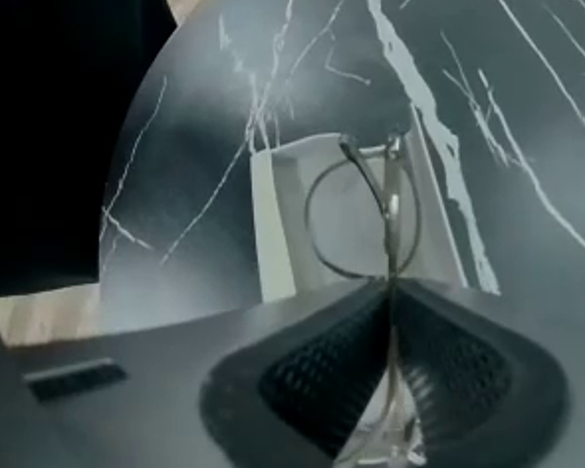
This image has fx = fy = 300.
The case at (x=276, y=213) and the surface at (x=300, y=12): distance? 16.5 cm
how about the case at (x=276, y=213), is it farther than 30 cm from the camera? nope
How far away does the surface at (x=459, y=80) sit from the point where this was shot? 18.2 cm
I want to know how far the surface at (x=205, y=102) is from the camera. 19.6 cm
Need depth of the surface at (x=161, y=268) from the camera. 18.5 cm
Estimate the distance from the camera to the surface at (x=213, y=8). 20.8 cm
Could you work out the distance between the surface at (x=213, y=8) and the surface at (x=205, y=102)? 9.4 cm
